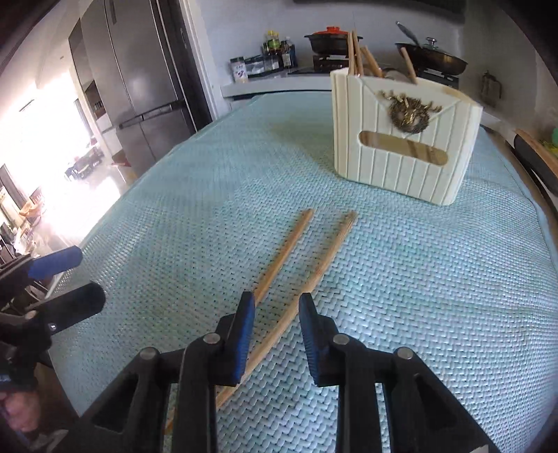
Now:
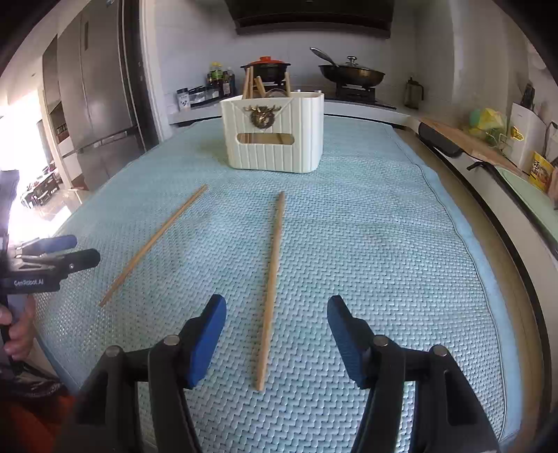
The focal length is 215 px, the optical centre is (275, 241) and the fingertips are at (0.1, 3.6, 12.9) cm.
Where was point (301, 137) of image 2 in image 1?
[457, 158]
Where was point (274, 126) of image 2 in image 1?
[425, 134]
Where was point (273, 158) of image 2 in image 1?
[410, 178]
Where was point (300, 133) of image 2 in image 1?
[457, 154]
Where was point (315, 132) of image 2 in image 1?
[470, 154]
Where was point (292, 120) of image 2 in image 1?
[452, 132]
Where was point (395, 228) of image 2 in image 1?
[532, 316]
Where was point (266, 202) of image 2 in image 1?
[414, 263]
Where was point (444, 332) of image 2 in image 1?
out of view
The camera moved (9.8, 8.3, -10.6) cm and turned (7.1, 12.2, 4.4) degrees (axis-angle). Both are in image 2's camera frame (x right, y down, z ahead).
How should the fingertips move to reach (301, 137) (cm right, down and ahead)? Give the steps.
Match in image 1: (457, 158)
Lens distortion: too large to triangulate
Depth ~ 29.0 cm
Right of the camera ~ 3.8 cm
Down from the camera ~ -15.4 cm
Offset = (right, down, depth) - fingertips = (3.8, -15.4, 29.0) - (0.1, 3.6, 12.9) = (3.7, -19.0, 16.1) cm
If I closed now, would that point be between the fingertips? no
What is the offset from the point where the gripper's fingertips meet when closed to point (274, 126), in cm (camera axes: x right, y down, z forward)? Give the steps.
Match in image 1: (425, 134)
Lens distortion: too large to triangulate
Depth ~ 28.7 cm
Right of the camera ~ -0.1 cm
Down from the camera ~ -17.0 cm
Offset = (right, down, depth) - fingertips = (-0.1, -17.0, 28.7) - (0.1, 3.6, 12.9) = (-0.2, -20.6, 15.8) cm
If I closed now, would that point be between the fingertips? no
